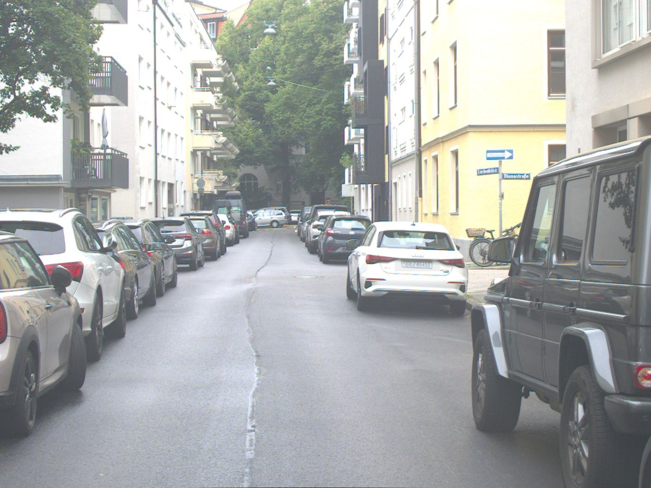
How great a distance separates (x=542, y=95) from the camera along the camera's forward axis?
40310mm

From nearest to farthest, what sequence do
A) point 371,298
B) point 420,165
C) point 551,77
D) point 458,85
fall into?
point 371,298 < point 551,77 < point 458,85 < point 420,165

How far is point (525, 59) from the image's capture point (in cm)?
4029

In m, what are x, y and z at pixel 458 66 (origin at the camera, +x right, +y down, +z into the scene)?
(4.34, -5.73, 45.49)

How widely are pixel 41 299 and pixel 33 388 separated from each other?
904mm

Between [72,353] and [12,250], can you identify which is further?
[72,353]

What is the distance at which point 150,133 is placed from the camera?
64298 mm

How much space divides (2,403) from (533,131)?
107ft

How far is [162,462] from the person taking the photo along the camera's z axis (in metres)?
8.69

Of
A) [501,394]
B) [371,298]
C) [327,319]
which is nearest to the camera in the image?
[501,394]

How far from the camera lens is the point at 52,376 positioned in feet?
32.7

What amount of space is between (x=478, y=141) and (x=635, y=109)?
19653 mm

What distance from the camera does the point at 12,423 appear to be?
9.32m

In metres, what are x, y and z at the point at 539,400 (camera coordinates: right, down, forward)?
(1.55, 1.12, 10.12)

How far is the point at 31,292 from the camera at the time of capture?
33.0ft

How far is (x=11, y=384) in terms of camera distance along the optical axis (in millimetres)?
9225

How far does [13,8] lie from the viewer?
2698cm

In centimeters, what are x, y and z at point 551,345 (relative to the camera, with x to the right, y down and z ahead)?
(143, 63, 881)

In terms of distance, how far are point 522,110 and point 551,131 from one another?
104cm

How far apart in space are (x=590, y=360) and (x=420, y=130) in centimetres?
5076

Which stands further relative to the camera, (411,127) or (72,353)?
(411,127)

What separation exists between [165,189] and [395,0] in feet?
49.0
